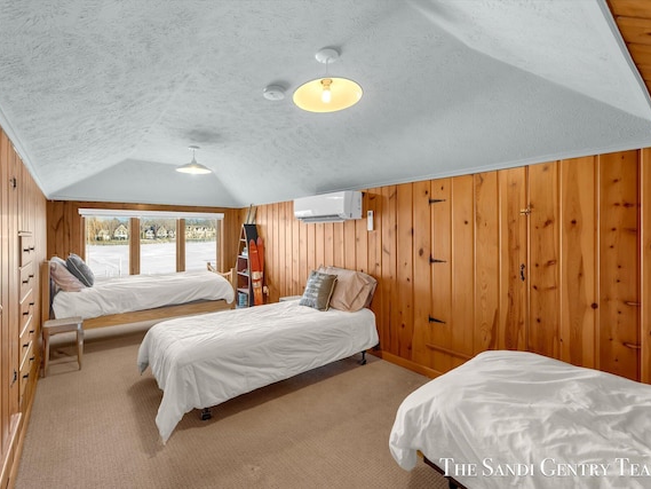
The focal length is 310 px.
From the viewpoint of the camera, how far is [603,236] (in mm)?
2176

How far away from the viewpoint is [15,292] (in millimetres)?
1957

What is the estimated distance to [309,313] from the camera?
332cm

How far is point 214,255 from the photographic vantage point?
645 centimetres

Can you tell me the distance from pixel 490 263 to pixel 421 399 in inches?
63.7

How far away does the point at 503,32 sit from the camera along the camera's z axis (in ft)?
4.38

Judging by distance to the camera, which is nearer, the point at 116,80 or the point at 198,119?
the point at 116,80

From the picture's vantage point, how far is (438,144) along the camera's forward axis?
2673 mm

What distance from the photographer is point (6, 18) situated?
998mm

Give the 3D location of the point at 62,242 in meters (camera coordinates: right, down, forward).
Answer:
(-4.09, -0.03, 4.75)

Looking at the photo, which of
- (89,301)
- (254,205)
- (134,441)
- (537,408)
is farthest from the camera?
(254,205)

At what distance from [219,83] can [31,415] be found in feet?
9.50

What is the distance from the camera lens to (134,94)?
2.02 metres

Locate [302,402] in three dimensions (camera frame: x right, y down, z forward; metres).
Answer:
(-0.20, 1.33, 2.63)

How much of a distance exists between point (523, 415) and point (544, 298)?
1.43 metres

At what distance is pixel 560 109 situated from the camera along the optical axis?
2.01 m

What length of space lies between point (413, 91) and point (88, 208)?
17.1 ft

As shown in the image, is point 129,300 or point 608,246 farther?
point 129,300

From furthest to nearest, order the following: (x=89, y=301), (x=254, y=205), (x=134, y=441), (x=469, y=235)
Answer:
(x=254, y=205) > (x=89, y=301) > (x=469, y=235) > (x=134, y=441)

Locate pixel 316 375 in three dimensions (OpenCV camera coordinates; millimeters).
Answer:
(-98, 1316, 3172)

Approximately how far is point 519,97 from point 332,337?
2393 mm

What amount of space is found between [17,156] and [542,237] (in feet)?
12.5

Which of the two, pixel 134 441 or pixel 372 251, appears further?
pixel 372 251
